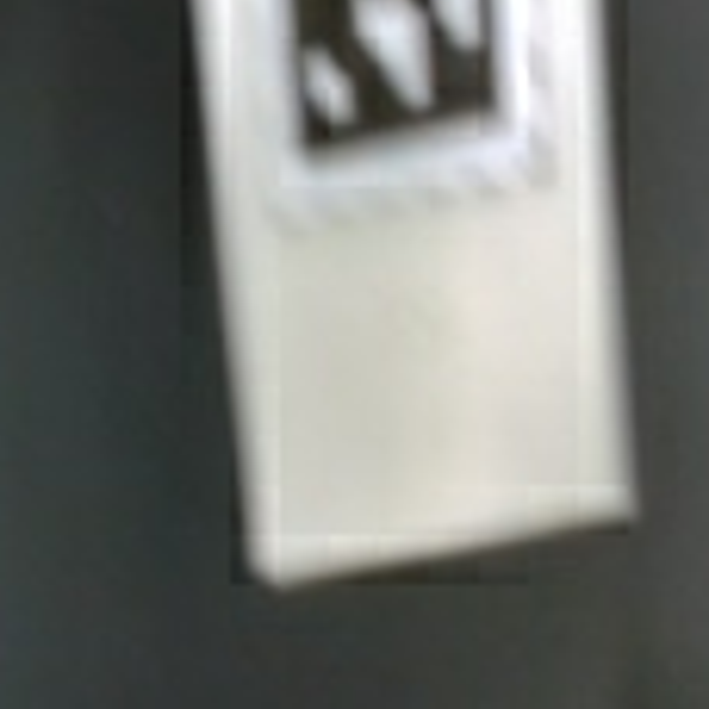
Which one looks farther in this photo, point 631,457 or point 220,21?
point 631,457

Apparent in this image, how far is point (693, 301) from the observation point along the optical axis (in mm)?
132

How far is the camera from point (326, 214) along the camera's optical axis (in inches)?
3.63

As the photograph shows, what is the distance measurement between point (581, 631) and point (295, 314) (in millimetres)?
60

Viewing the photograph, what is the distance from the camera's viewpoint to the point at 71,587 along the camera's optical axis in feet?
0.426

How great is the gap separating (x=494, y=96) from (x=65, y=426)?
2.55 inches

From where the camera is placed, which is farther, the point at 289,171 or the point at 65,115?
the point at 65,115

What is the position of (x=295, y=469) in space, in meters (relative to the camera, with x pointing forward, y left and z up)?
(0.095, 0.006, -0.006)

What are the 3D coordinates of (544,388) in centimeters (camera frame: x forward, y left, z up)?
(9.5, -1.8, -0.2)

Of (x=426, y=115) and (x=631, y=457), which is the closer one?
(x=426, y=115)

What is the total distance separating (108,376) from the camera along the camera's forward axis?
127 millimetres

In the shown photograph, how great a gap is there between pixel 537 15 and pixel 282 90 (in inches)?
0.93

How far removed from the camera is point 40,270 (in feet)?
0.408

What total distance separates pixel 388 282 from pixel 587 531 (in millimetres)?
52

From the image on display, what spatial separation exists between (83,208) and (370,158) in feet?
0.159

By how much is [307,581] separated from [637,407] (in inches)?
1.76

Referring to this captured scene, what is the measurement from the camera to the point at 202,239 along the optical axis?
126 mm

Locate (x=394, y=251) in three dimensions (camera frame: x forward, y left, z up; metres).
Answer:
(0.093, -0.004, 0.005)

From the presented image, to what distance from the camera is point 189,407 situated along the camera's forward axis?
0.421ft

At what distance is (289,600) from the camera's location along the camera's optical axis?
132mm

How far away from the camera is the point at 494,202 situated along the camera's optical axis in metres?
0.093
